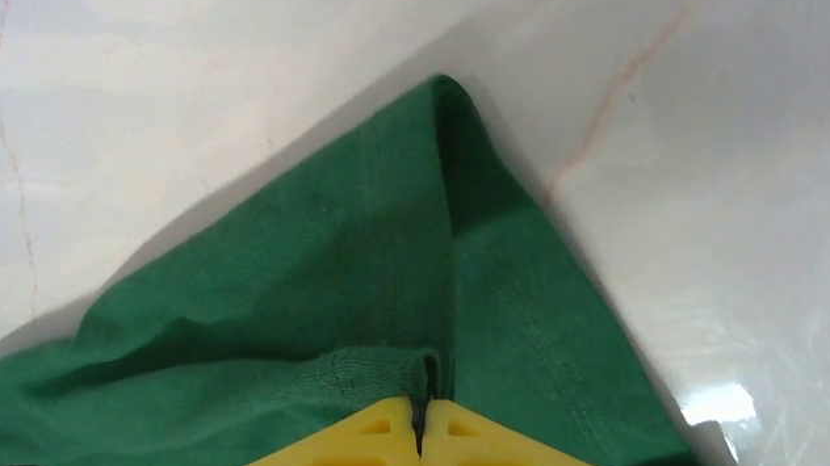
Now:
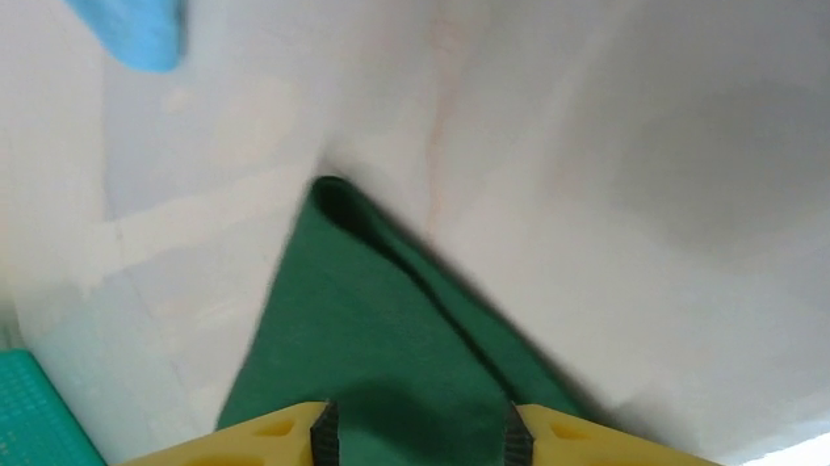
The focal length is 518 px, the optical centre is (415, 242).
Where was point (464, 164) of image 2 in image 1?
[649, 115]
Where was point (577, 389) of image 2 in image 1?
[660, 394]
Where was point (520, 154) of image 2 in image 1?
[735, 126]
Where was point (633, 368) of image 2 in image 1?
[746, 387]
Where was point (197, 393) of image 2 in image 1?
[54, 283]
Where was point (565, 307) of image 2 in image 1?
[695, 307]
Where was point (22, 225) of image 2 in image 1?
out of view
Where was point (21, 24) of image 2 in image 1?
out of view
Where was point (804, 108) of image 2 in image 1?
out of view
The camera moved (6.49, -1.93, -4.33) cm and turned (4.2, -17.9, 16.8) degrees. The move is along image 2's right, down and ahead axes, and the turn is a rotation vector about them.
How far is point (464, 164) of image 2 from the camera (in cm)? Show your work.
In image 1: (649, 115)
Lens distortion: small
With the camera's turn undone = (649, 115) rotated by (-4.2, 17.9, -16.8) degrees = (818, 33)
Disparity in x = 818 - 464 = 354 px
Pixels from centre = 818 - 415 = 403 px
Depth = (focal length * move right - pixels from centre * move ahead) / disparity = (518 * 6.49 - 403 * (-4.33)) / 354 = (3361.82 - (-1744.99)) / 354 = 5106.81 / 354 = 14.4 cm
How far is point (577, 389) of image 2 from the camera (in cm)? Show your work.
In image 1: (660, 394)
Lens distortion: small
With the camera's turn undone = (660, 394) rotated by (-4.2, 17.9, -16.8) degrees = (964, 353)
Disparity in x = 964 - 577 = 387 px
Pixels from centre = 964 - 415 = 549 px
Depth = (focal length * move right - pixels from centre * move ahead) / disparity = (518 * 6.49 - 549 * (-4.33)) / 387 = (3361.82 - (-2377.17)) / 387 = 5738.99 / 387 = 14.8 cm
